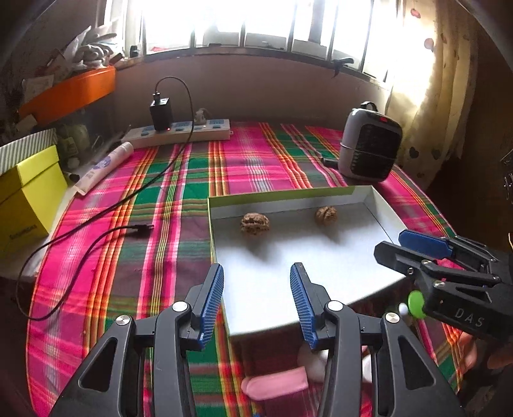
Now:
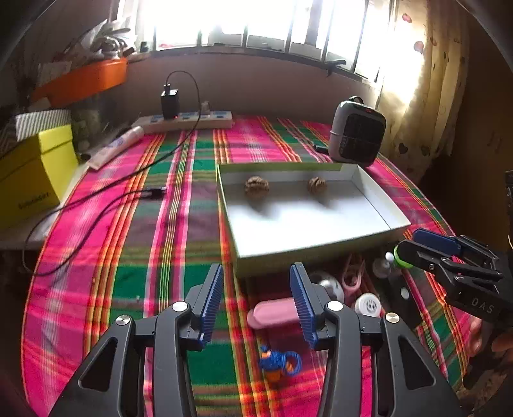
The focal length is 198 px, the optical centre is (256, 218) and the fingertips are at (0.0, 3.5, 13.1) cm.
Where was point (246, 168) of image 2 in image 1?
[242, 200]
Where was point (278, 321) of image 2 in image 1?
[273, 396]
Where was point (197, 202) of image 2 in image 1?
[186, 243]
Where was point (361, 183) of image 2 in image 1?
[375, 208]
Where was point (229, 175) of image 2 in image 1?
[223, 209]
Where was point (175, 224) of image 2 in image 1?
[162, 272]
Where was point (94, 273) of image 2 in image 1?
[84, 324]
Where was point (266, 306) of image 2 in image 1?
[261, 382]
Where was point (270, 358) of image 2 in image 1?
out of view
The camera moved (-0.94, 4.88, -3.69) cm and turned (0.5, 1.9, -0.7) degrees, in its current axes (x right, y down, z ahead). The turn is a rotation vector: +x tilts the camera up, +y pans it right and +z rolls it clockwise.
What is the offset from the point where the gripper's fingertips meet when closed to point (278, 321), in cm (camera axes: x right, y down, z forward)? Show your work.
In image 1: (273, 396)
Lens distortion: too large to triangulate
Estimated depth ≈ 13.2 cm
Right of the camera ≈ 1.6 cm
Down from the camera ≈ 7.6 cm
From the fingertips = (right, down, depth) - fingertips = (1.6, 7.6, 13.2) - (0.0, 3.5, 13.1) = (1.6, 4.1, 0.1) cm
Between the fingers? no
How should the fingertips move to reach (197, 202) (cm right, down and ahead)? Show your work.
In image 1: (186, 243)
Lens distortion: small
Without the rotation = (186, 243) rotated by (-0.5, -1.9, 0.7) degrees = (178, 244)
Shift in y = 244 - 202 = 42 px
Pixels from centre = 244 - 218 = 26 px
Depth = (focal length × move down - pixels from centre × move ahead) / shift = (198 × 4.88 - 26 × (-3.69)) / 42 = (966.24 - (-95.94)) / 42 = 1062.18 / 42 = 25.3 cm
Right of the camera ≈ -7.9 cm
Down from the camera ≈ -2.1 cm
From the fingertips = (right, down, depth) - fingertips = (-7.9, -2.1, 25.3) - (0.0, 3.5, 13.1) = (-7.9, -5.6, 12.2) cm
Between the fingers? no
